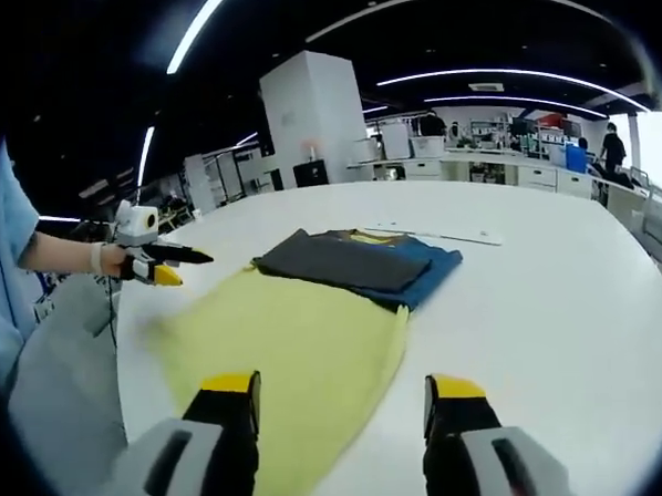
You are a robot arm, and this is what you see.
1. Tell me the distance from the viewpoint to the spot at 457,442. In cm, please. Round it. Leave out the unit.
4
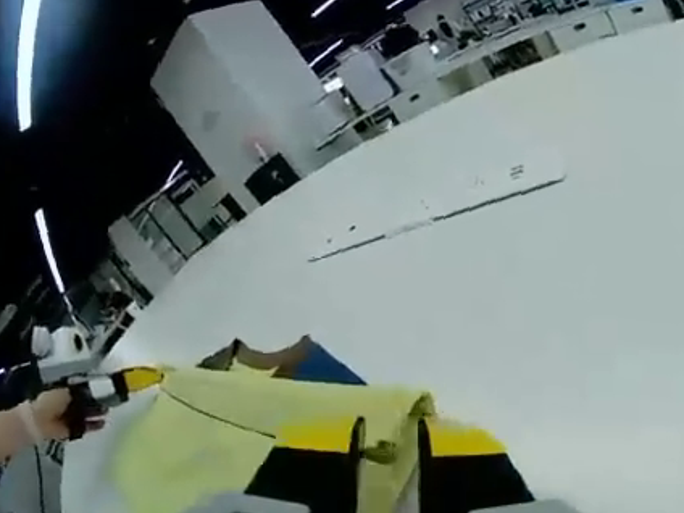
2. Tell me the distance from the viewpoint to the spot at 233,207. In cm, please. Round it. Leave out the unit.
356
